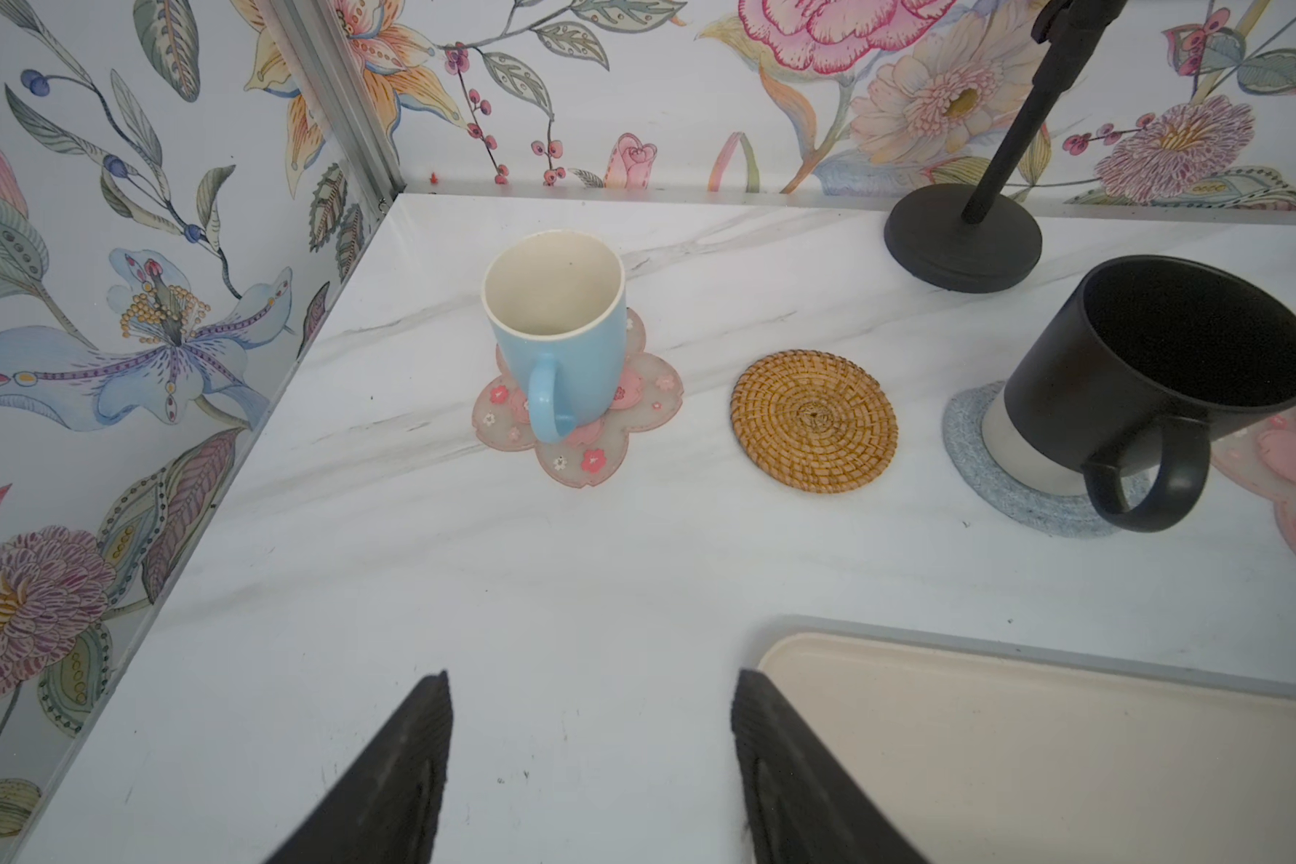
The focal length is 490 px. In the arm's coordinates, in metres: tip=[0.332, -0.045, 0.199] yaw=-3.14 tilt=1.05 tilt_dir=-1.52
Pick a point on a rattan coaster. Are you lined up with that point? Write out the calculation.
Rattan coaster: at (812, 410)
Spot straight below the gripper: (618, 748)
Error right in the image ≈ 0.141 m
Error up in the image ≈ 0.184 m
Image right, in the arm's axes = (cos(yaw), sin(yaw)) = (cos(-3.14), sin(-3.14)) = (-1.000, -0.002)
Image up, in the arm's axes = (-sin(yaw), cos(yaw)) = (0.002, -1.000)
Move = error right * image right + error up * image up = 0.141 * (-1.000, -0.002) + 0.184 * (0.002, -1.000) = (-0.141, -0.184) m
Goal = tip + move = (0.332, -0.045) + (-0.141, -0.184) = (0.191, -0.229) m
Length of the move = sqrt((-0.141)^2 + (-0.184)^2) = 0.232 m
Lined up (within 0.02 m)? 0.232 >= 0.02, so no
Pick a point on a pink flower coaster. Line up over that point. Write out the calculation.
Pink flower coaster: at (583, 459)
Spot straight below the gripper: (618, 748)
Error right in the image ≈ -0.018 m
Error up in the image ≈ 0.159 m
Image right, in the arm's axes = (cos(yaw), sin(yaw)) = (cos(-3.14), sin(-3.14)) = (-1.000, -0.002)
Image up, in the arm's axes = (-sin(yaw), cos(yaw)) = (0.002, -1.000)
Move = error right * image right + error up * image up = -0.018 * (-1.000, -0.002) + 0.159 * (0.002, -1.000) = (0.018, -0.159) m
Goal = tip + move = (0.332, -0.045) + (0.018, -0.159) = (0.350, -0.204) m
Length of the move = sqrt(0.018^2 + (-0.159)^2) = 0.160 m
Already lined up (within 0.02 m)? 0.160 >= 0.02, so no
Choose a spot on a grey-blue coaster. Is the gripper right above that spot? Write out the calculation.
Grey-blue coaster: at (1063, 516)
Spot straight below the gripper: (618, 748)
Error right in the image ≈ 0.266 m
Error up in the image ≈ 0.105 m
Image right, in the arm's axes = (cos(yaw), sin(yaw)) = (cos(-3.14), sin(-3.14)) = (-1.000, -0.002)
Image up, in the arm's axes = (-sin(yaw), cos(yaw)) = (0.002, -1.000)
Move = error right * image right + error up * image up = 0.266 * (-1.000, -0.002) + 0.105 * (0.002, -1.000) = (-0.266, -0.106) m
Goal = tip + move = (0.332, -0.045) + (-0.266, -0.106) = (0.066, -0.151) m
Length of the move = sqrt((-0.266)^2 + (-0.106)^2) = 0.286 m
Lined up (within 0.02 m)? 0.286 >= 0.02, so no
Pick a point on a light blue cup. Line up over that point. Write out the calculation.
Light blue cup: at (554, 283)
Spot straight below the gripper: (618, 748)
Error right in the image ≈ -0.030 m
Error up in the image ≈ 0.238 m
Image right, in the arm's axes = (cos(yaw), sin(yaw)) = (cos(-3.14), sin(-3.14)) = (-1.000, -0.002)
Image up, in the arm's axes = (-sin(yaw), cos(yaw)) = (0.002, -1.000)
Move = error right * image right + error up * image up = -0.030 * (-1.000, -0.002) + 0.238 * (0.002, -1.000) = (0.030, -0.238) m
Goal = tip + move = (0.332, -0.045) + (0.030, -0.238) = (0.362, -0.283) m
Length of the move = sqrt(0.030^2 + (-0.238)^2) = 0.240 m
Already lined up (within 0.02 m)? 0.240 >= 0.02, so no
